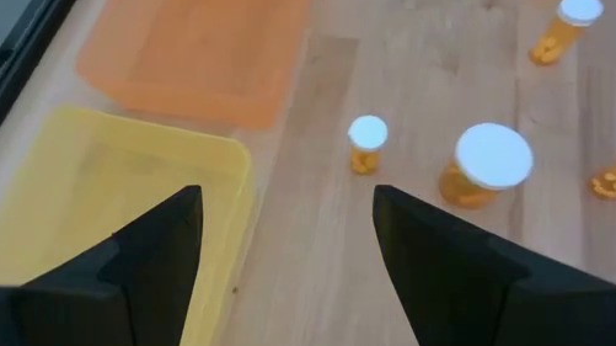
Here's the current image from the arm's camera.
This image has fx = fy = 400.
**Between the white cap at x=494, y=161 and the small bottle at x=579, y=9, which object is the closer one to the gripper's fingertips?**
white cap

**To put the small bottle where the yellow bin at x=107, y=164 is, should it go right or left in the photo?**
left

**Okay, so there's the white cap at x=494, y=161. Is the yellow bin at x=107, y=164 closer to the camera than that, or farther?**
farther

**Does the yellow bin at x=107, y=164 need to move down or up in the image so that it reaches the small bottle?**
up

